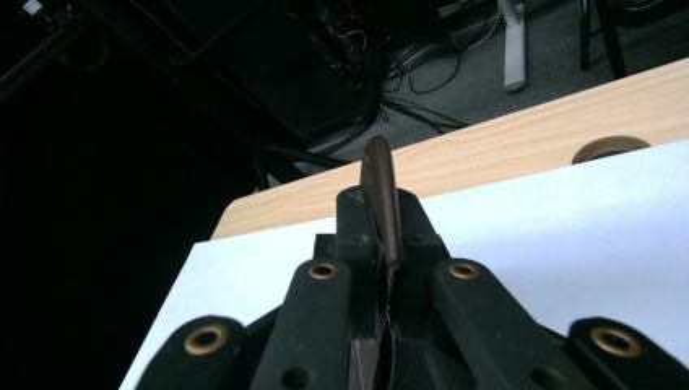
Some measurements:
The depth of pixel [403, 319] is 83 millimetres.
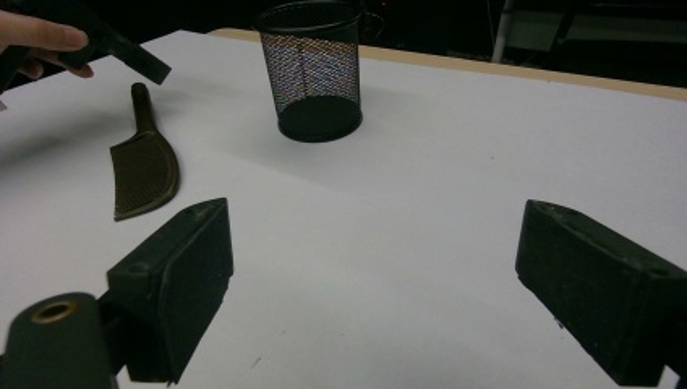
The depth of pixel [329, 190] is 267 millimetres.
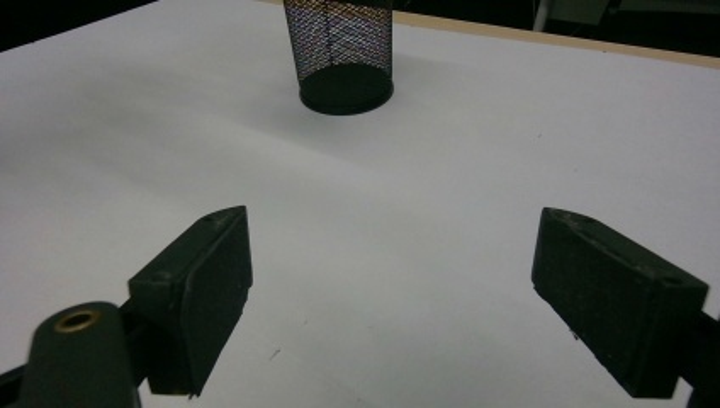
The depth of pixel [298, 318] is 175 millimetres.
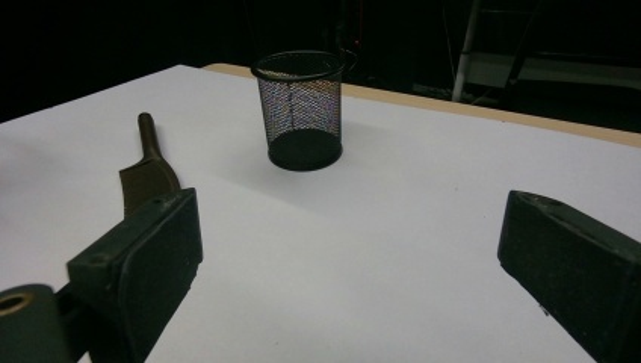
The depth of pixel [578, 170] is 320 millimetres.
